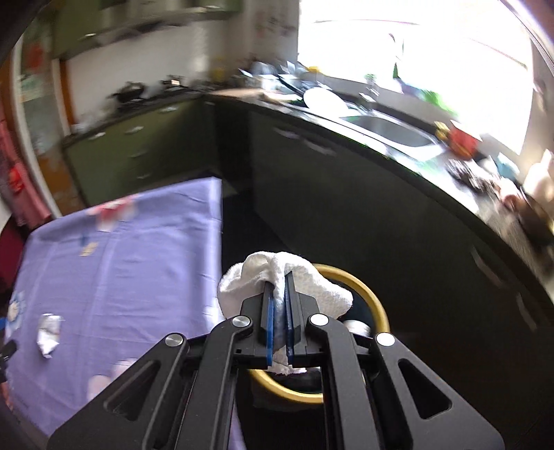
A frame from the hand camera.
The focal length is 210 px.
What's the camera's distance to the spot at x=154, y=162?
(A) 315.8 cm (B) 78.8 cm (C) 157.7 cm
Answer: (C)
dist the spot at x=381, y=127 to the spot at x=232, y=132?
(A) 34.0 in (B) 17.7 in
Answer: (A)
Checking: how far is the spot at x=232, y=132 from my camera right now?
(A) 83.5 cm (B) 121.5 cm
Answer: (B)
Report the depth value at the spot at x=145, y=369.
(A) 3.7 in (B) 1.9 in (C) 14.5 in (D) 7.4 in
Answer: (B)
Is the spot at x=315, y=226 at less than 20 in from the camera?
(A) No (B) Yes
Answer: (A)
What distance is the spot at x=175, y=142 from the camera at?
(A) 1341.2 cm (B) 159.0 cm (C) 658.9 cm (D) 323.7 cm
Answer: (B)
